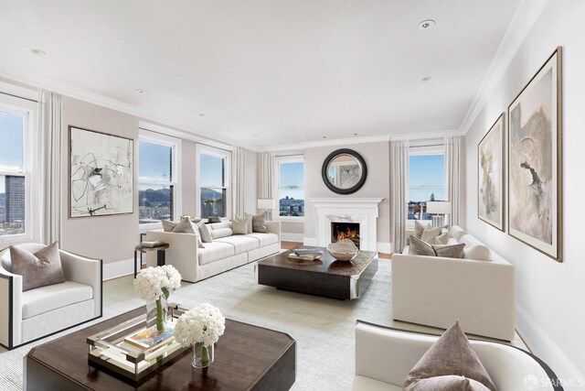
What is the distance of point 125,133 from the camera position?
14.8ft

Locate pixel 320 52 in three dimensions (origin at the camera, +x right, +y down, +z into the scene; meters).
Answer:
(0.27, -1.39, 2.88)

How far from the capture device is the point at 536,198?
7.10 ft

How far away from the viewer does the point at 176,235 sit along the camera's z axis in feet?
13.6

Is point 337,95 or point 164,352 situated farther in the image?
point 337,95

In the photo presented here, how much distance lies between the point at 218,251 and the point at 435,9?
152 inches

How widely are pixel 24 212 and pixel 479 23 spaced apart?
5.08 m

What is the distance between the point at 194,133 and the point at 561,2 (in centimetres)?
542

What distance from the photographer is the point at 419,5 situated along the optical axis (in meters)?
2.18

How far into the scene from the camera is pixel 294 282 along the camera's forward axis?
11.4ft

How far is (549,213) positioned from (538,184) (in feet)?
0.88

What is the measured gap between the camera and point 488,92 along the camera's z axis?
3.73 meters

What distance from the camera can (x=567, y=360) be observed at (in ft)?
5.83

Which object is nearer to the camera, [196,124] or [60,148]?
[60,148]

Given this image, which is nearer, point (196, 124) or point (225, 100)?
point (225, 100)

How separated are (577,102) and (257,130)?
513 cm

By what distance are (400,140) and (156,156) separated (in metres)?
5.00

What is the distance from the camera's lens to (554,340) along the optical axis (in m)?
1.97

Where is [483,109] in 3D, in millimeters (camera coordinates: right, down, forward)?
(2667, -1197, 4129)

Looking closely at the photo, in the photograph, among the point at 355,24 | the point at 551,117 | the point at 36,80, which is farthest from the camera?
the point at 36,80

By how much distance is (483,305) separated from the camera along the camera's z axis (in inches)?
97.7

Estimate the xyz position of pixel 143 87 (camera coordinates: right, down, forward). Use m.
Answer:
(-1.90, -1.37, 3.77)

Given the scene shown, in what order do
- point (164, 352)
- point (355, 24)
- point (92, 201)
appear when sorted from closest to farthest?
1. point (164, 352)
2. point (355, 24)
3. point (92, 201)
